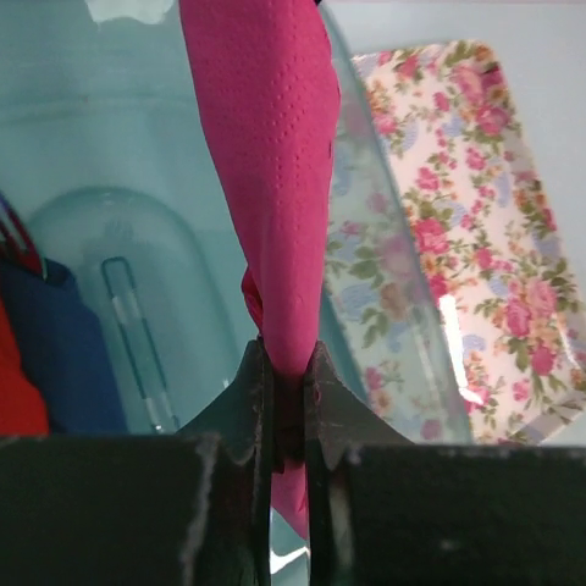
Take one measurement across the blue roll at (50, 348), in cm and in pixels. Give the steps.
Real size ≈ 3.5 cm
Edges: (21, 357), (101, 333)
Apparent size = √((101 - 21)² + (357 - 333)²) = 84 px
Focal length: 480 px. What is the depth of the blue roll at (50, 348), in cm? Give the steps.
Distance = focal length · real size / apparent size = 480 · 3.5 / 84 = 20.0 cm
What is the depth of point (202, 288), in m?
0.262
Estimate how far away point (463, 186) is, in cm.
35.4
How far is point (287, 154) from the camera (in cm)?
9.2
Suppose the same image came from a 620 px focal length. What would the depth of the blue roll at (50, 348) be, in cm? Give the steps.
Distance = focal length · real size / apparent size = 620 · 3.5 / 84 = 25.8 cm
